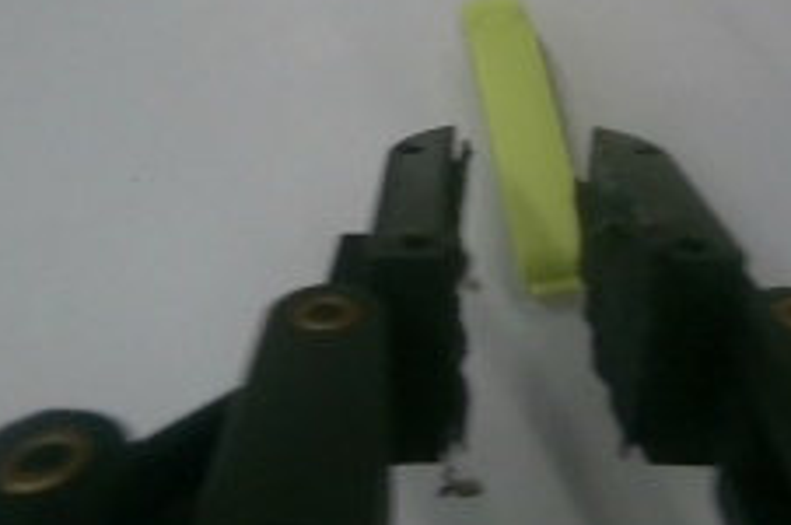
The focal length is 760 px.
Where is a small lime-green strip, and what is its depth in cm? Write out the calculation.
Pixel: (526, 141)
Opposite edges: (495, 150), (560, 136)
Apparent span = sqrt((560 - 495)^2 + (150 - 136)^2) = 66 px
Real span: about 1.2 cm
Distance = focal length * real span / apparent span = 760 * 1.2 / 66 = 13.8 cm
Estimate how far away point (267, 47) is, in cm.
16.8
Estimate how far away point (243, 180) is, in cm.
15.4
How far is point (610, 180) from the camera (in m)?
0.093
